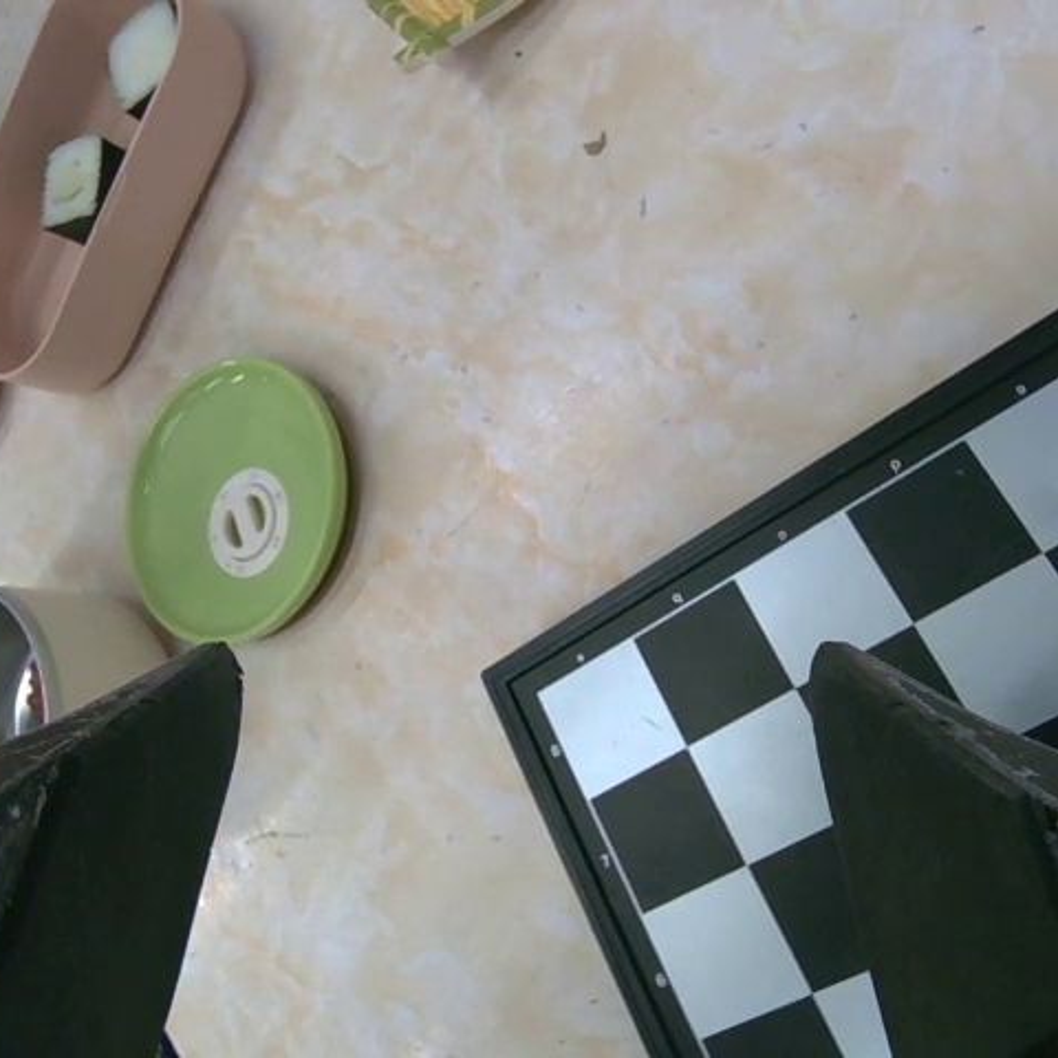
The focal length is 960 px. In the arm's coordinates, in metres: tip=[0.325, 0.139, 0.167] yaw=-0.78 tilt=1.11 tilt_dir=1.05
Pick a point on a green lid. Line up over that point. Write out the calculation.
Green lid: pixel (241, 468)
Spot straight below the gripper: (745, 687)
Gap right in the picture ≈ -0.206 m
Gap up in the picture ≈ 0.087 m
Picture right, in the arm's axes = (cos(yaw), sin(yaw)) = (cos(-0.78), sin(-0.78)) = (0.711, -0.703)
Picture up, in the arm's axes = (-sin(yaw), cos(yaw)) = (0.703, 0.711)
Move = gap right × picture right + gap up × picture up = -0.206 × (0.711, -0.703) + 0.087 × (0.703, 0.711) = (-0.085, 0.207) m
New position = tip + move = (0.325, 0.139) + (-0.085, 0.207) = (0.240, 0.346) m
Length of the move = √((-0.085)² + 0.207²) = 0.224 m
Lined up to begin with (within 0.02 m)? 0.224 ≥ 0.02, so no
